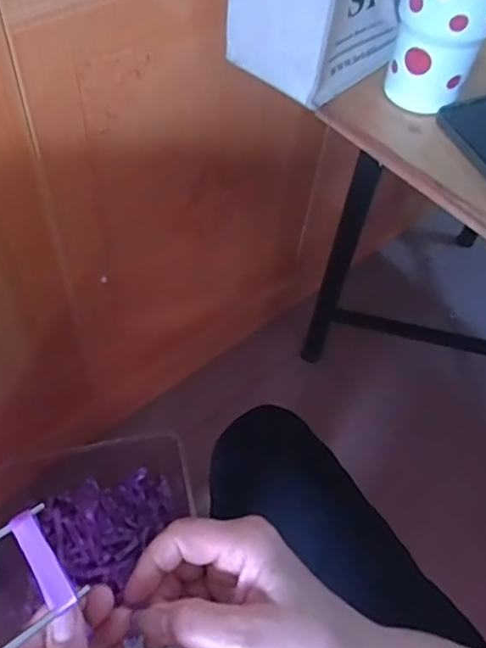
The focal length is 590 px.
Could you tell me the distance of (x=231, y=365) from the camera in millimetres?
1346

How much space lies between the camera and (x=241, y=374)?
1.352m

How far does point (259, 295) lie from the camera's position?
1235 mm

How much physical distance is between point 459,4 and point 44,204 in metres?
0.437

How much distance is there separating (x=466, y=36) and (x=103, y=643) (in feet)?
1.665

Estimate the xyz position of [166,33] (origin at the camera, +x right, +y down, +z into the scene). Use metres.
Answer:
(-0.077, -0.294, 0.563)

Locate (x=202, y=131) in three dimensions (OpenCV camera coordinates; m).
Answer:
(-0.048, -0.228, 0.677)

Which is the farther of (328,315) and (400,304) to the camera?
(400,304)

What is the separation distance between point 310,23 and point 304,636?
1.459ft

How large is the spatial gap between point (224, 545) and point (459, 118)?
432 mm

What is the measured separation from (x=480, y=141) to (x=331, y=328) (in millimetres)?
655

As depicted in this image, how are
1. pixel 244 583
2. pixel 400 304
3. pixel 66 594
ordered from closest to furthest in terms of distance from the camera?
pixel 66 594
pixel 244 583
pixel 400 304

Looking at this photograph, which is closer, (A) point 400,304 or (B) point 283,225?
(B) point 283,225

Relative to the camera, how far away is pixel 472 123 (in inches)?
21.10

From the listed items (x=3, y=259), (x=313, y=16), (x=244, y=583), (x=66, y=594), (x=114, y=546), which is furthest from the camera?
(x=114, y=546)

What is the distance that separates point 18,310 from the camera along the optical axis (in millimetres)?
704

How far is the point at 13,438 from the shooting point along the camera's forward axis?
88.2cm

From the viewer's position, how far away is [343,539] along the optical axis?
0.594 meters

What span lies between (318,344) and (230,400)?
0.281 m

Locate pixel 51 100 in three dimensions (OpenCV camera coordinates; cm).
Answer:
(-18.0, -21.0, 52.4)

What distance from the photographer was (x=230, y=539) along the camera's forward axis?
1.073ft

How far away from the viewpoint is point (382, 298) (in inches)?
59.32

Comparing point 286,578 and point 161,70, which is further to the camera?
point 161,70
